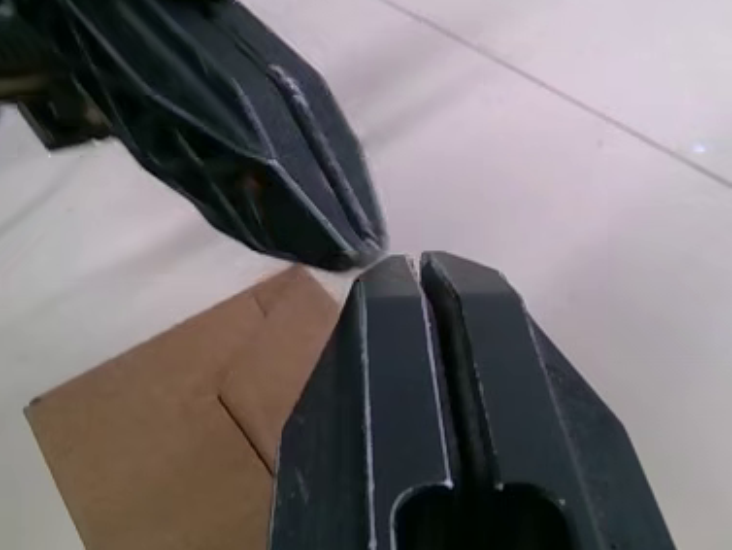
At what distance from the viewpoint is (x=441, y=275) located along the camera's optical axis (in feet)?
0.309

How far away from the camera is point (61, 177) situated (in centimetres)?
29.0

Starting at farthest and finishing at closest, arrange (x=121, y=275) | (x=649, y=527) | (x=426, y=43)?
(x=426, y=43), (x=121, y=275), (x=649, y=527)

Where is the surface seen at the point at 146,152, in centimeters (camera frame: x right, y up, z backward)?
(-3.6, 2.0, -12.3)

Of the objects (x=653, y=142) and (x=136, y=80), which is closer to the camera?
(x=136, y=80)

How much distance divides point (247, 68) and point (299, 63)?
0.041ft

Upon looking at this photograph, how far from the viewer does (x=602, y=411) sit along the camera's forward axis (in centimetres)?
6.8

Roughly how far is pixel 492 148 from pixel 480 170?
0.014 meters

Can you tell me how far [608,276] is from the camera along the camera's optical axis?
0.235 meters

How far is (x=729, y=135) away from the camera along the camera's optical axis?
0.905 ft

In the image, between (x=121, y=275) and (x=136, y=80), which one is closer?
(x=136, y=80)

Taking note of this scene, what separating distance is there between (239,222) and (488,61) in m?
0.232

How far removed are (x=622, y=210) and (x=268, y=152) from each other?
0.175m

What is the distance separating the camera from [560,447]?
0.211ft

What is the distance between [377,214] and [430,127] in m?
0.186

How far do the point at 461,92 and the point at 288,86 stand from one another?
0.648 ft

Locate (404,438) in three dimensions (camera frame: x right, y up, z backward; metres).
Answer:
(0.003, -0.014, -0.064)

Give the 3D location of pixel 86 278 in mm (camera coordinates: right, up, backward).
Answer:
(-94, -1, -255)

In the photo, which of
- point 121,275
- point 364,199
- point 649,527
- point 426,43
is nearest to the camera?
point 649,527

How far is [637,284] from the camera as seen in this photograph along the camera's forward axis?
9.16 inches

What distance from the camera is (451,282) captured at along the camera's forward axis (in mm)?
88

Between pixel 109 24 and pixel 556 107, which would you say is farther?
pixel 556 107

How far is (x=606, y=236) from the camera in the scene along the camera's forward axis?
0.810 ft
